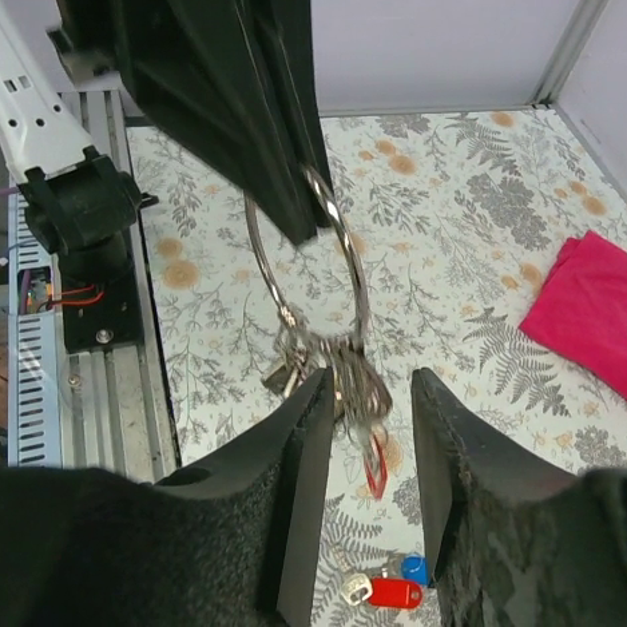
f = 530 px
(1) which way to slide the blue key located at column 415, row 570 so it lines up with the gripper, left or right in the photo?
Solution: left
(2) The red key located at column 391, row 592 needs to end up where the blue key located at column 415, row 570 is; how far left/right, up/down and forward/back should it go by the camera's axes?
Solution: right: 2.1cm / up: 1.0cm / forward: 1.8cm
